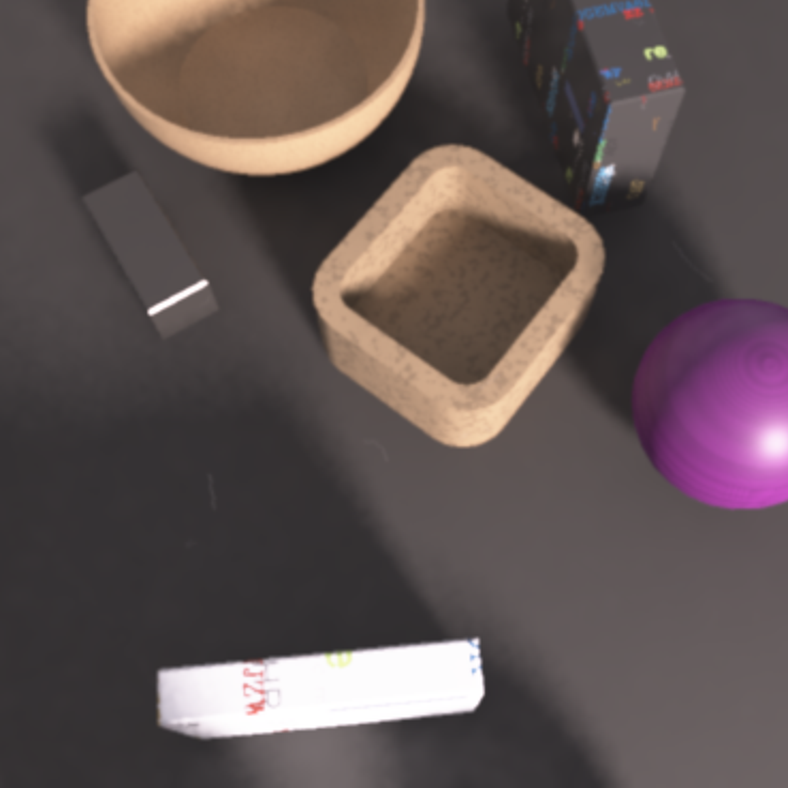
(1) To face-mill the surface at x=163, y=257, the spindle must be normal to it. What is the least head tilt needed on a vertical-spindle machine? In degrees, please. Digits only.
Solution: 0
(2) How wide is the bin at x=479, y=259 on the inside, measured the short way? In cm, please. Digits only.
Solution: 5.5
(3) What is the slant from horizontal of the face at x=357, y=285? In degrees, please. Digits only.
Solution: 89
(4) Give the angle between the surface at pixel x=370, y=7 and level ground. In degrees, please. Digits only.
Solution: 56
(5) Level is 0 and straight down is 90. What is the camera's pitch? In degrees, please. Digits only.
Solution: 69
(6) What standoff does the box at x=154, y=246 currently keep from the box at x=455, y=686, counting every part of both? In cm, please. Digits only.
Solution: 11.6
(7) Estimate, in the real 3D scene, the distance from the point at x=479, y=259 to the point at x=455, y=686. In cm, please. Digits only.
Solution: 15.3
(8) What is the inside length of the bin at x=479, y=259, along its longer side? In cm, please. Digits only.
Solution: 6.1
